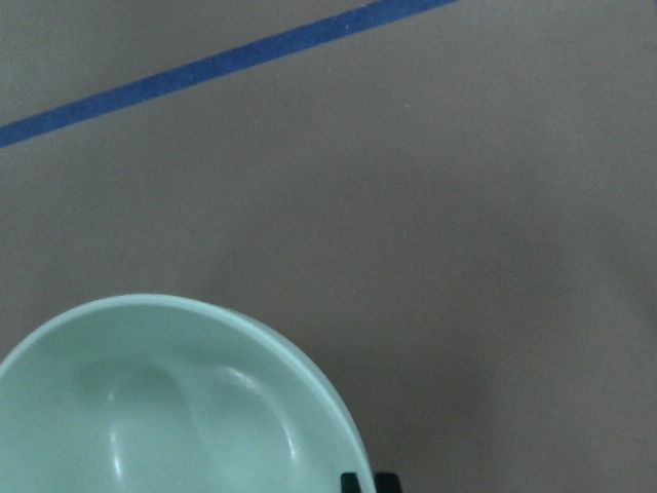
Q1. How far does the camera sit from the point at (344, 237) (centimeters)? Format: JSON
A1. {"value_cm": 19.3}

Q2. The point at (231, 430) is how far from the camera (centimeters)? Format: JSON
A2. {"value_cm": 18.9}

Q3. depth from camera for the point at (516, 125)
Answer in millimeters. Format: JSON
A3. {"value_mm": 180}

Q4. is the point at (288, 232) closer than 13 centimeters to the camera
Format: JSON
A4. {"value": false}

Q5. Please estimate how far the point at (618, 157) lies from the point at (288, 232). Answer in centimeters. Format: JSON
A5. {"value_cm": 12.7}

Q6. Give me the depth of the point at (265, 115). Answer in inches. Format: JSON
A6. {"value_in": 7.9}

